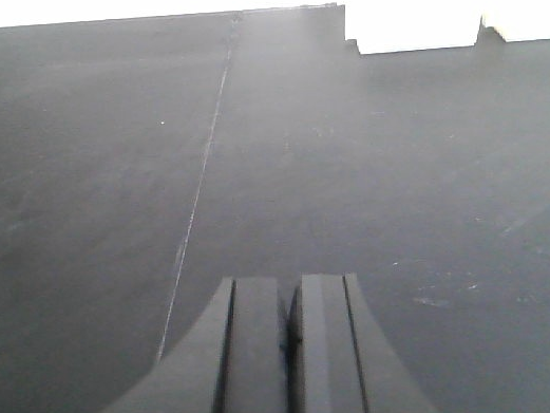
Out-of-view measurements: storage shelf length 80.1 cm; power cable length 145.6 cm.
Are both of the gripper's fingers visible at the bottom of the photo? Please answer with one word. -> Yes
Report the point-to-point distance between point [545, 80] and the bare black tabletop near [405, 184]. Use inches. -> 8.7
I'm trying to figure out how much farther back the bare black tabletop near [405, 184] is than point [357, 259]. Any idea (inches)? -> 2.2
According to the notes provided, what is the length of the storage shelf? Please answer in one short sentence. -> The storage shelf is 80.1 cm long.
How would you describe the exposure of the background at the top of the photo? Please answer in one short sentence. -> The background at the top is overexposed and appears almost pure white.
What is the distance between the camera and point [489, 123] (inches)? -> 17.2
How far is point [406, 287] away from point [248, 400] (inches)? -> 9.3
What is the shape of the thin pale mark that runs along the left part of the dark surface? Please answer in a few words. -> A long, nearly straight line
